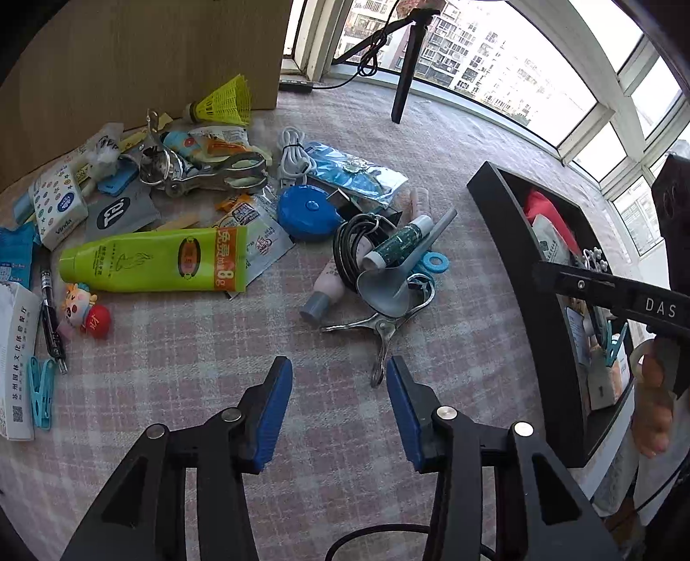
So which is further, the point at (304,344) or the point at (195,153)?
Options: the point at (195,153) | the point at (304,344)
the point at (195,153)
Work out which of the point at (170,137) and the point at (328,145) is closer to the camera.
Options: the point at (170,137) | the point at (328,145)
the point at (170,137)
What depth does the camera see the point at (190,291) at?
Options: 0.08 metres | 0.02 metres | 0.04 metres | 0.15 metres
0.15 metres
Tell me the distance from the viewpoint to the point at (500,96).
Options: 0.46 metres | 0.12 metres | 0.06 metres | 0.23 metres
0.46 metres
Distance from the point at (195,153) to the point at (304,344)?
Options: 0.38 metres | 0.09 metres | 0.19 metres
0.19 metres
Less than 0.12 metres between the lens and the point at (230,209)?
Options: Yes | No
No
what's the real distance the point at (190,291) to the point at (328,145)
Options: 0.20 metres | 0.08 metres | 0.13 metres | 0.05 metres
0.20 metres
